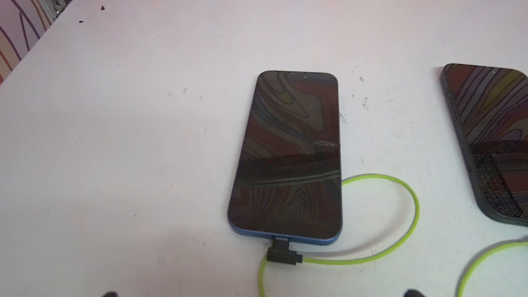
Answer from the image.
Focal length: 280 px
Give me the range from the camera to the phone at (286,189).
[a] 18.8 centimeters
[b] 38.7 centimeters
a
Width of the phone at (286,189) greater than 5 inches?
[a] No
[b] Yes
a
